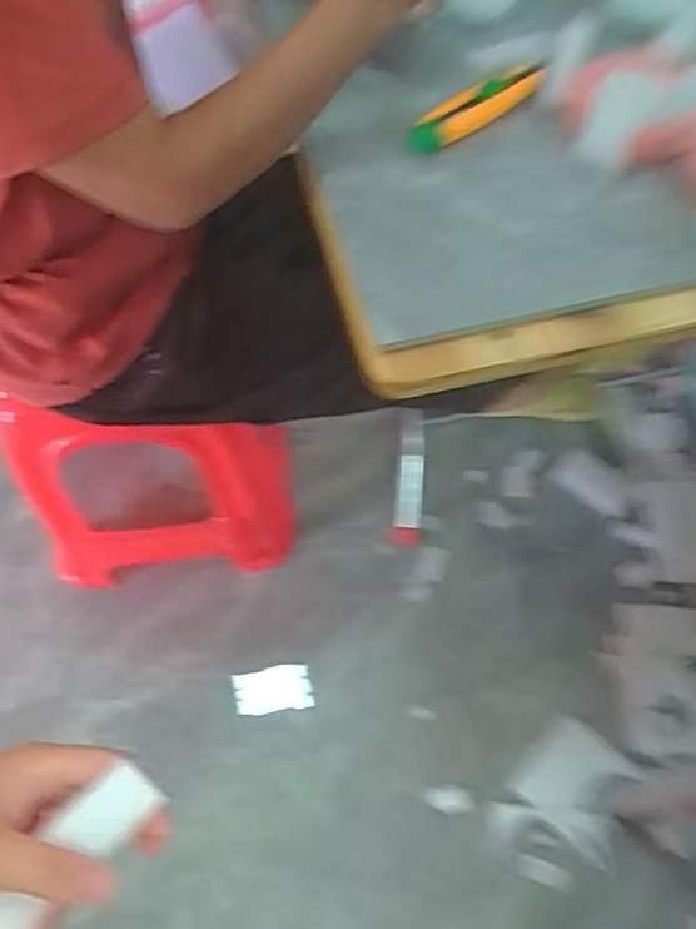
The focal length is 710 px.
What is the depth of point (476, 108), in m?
0.602
